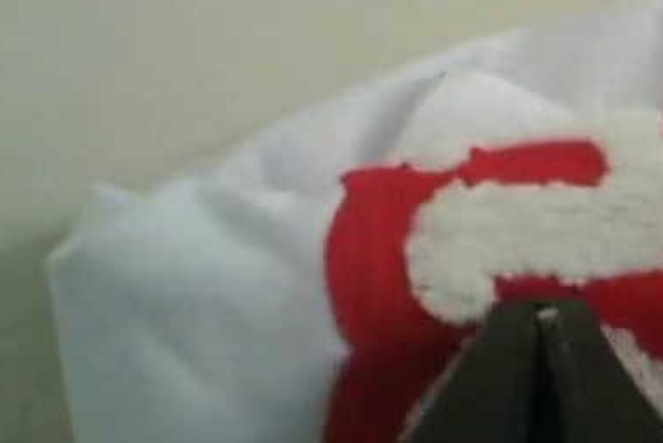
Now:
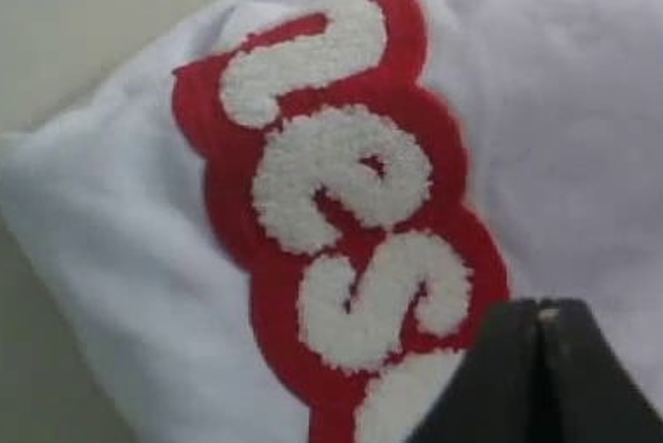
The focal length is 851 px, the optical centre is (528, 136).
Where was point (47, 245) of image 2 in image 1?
[90, 422]
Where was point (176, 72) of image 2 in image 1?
[347, 178]
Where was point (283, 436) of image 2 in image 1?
out of view
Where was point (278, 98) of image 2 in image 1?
[497, 266]
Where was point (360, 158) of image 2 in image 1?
hidden
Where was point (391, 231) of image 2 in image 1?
out of view
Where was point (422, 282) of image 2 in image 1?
out of view
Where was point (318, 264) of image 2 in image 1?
out of view
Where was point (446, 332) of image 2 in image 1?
out of view
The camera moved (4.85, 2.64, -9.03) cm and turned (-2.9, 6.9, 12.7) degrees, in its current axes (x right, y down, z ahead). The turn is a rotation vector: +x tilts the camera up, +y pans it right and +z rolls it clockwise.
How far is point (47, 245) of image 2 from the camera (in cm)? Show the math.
Same point in image 1: (90, 422)
Lens distortion: too large to triangulate
Depth ≈ 22.0 cm
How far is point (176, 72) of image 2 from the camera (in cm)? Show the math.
Same point in image 1: (347, 178)
Lens distortion: small
Corrected for the turn = (347, 178) rotated by (2.9, -6.9, -12.7) degrees = (247, 187)
Disparity in y = 187 - 72 = 115 px
Pixels from centre = 187 - 136 = 51 px
Depth = (focal length * move down - pixels from centre * move ahead) / disparity = (851 * 2.64 - 51 * (-9.03)) / 115 = (2246.64 - (-460.53)) / 115 = 2707.17 / 115 = 23.5 cm
